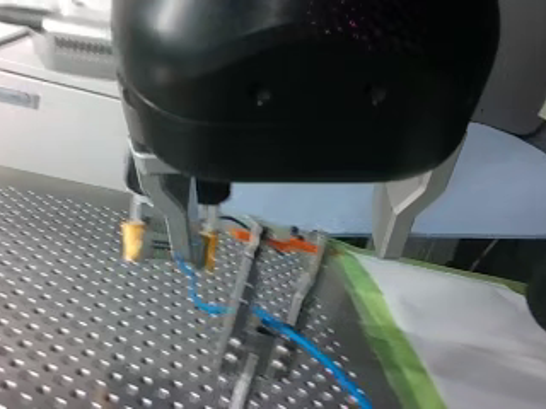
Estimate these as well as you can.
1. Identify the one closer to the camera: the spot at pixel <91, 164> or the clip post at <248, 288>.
The clip post at <248, 288>.
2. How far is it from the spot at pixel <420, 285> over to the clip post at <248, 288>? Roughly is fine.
49 cm.
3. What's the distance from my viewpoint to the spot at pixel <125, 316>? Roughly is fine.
39 cm.
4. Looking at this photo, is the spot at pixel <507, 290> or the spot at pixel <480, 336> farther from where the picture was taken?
The spot at pixel <507, 290>.
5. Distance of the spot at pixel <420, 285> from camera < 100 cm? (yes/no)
Yes.
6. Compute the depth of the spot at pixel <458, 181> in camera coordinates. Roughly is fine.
88 cm.
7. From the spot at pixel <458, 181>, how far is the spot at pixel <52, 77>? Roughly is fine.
77 cm.
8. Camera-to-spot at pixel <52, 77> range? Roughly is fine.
100 cm.
